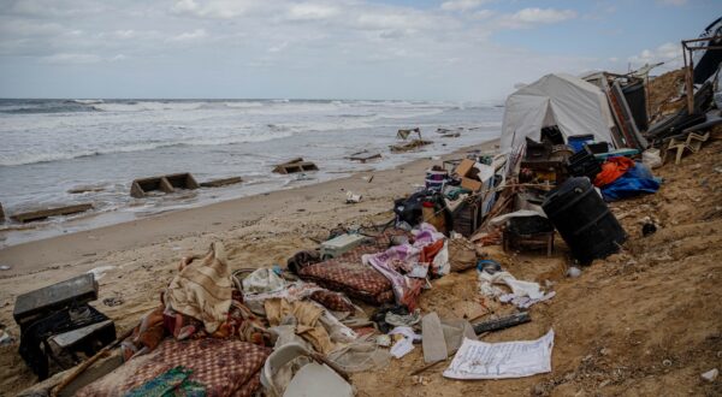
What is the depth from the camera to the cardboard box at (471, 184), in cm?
761.1
